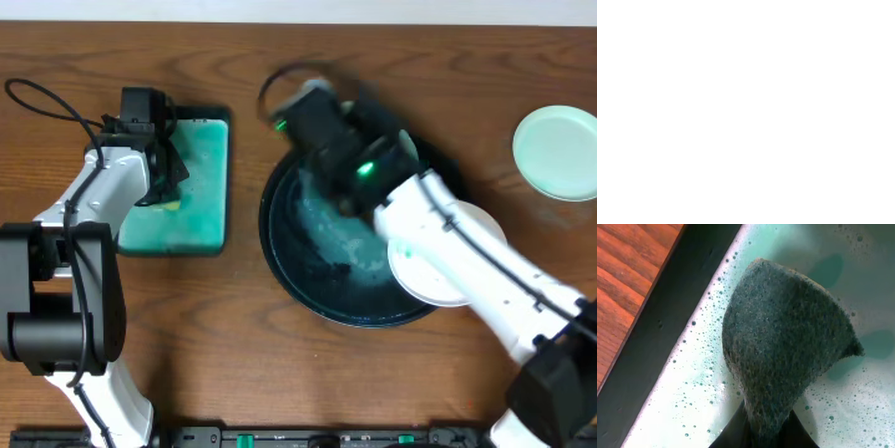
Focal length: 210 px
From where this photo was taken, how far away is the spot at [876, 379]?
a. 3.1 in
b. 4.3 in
b. 4.3 in
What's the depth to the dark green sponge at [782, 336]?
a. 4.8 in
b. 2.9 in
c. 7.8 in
b. 2.9 in
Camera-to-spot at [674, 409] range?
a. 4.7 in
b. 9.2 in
a. 4.7 in
